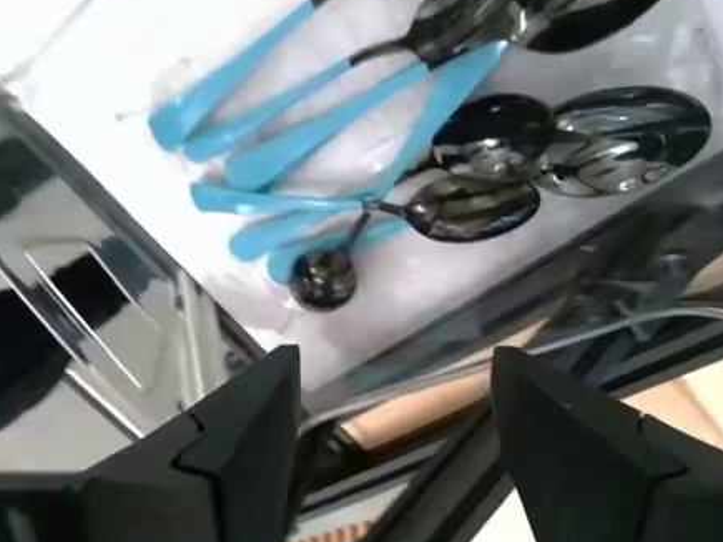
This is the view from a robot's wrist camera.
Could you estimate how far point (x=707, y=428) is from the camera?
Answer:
Roughly 0.254 m.
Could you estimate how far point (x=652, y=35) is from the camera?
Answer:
Roughly 0.196 m.
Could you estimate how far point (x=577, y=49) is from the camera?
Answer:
Roughly 0.203 m.
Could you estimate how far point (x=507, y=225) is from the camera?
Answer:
Roughly 0.234 m.
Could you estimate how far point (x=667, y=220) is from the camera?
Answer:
Roughly 0.199 m.
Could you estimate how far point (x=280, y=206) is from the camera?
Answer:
Roughly 0.267 m.
